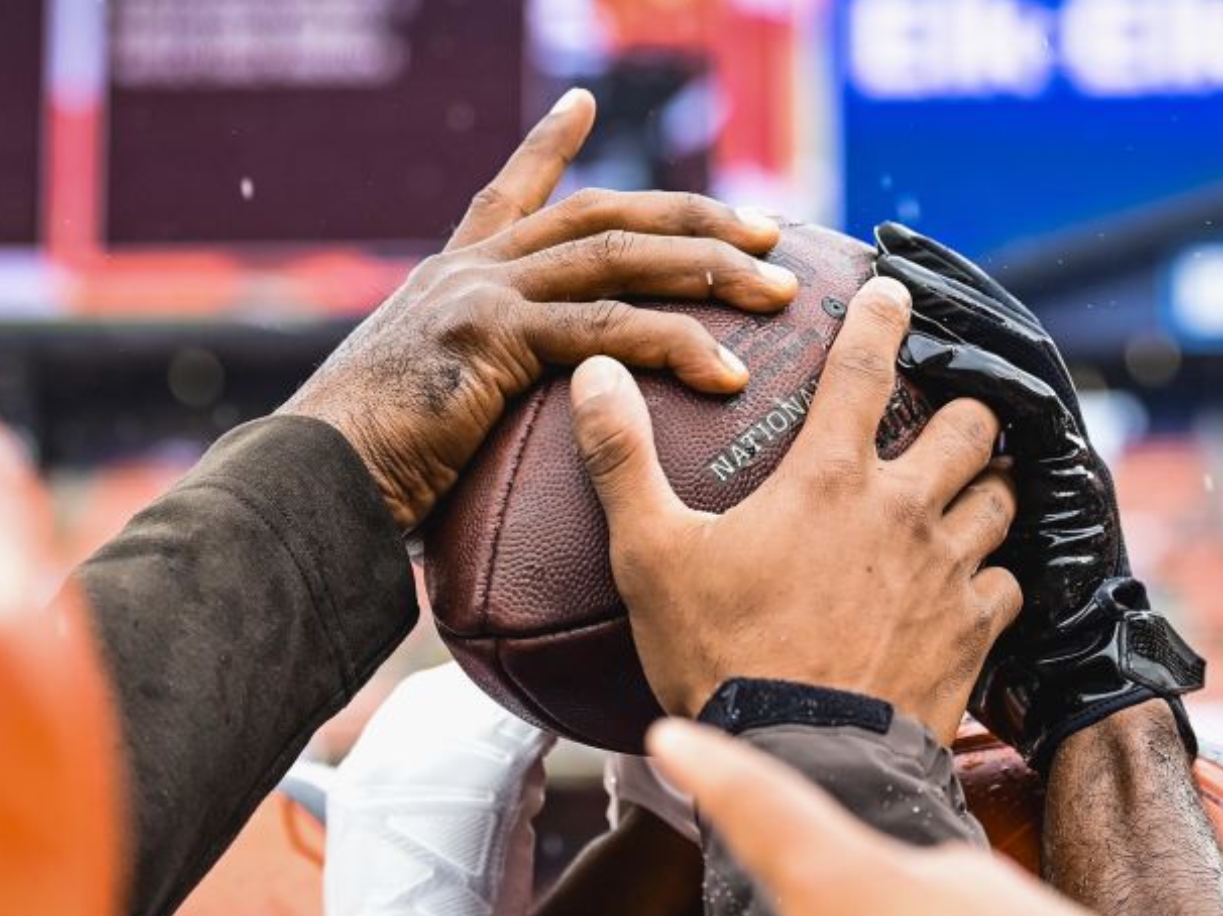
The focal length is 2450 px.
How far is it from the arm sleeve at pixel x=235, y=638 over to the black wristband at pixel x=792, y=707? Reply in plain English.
The distance separating the arm sleeve at pixel x=235, y=638 and the black wristband at pixel x=792, y=707 is roughly 21.6cm.
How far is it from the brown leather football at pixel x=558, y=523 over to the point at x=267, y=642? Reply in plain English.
The distance separating the brown leather football at pixel x=558, y=523 and the point at x=267, y=642 is roughly 11.7cm.
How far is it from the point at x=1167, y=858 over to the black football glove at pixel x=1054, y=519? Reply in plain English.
The distance separating the point at x=1167, y=858 and the black football glove at pixel x=1054, y=519 is roughly 12.9cm.
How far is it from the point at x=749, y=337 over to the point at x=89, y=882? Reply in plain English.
The distance separating the point at x=749, y=337 and the point at x=89, y=882 is roughly 29.9cm.
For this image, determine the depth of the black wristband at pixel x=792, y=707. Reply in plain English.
The camera sees the black wristband at pixel x=792, y=707 at a depth of 78.2cm.
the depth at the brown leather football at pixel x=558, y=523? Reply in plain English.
Looking through the camera, the brown leather football at pixel x=558, y=523 is about 84.9cm away.
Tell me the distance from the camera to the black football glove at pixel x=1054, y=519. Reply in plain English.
In this image, the depth of the black football glove at pixel x=1054, y=519 is roughly 88.6cm.
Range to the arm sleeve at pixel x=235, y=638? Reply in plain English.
From the viewpoint of this photo, the arm sleeve at pixel x=235, y=638 is 87.1cm away.
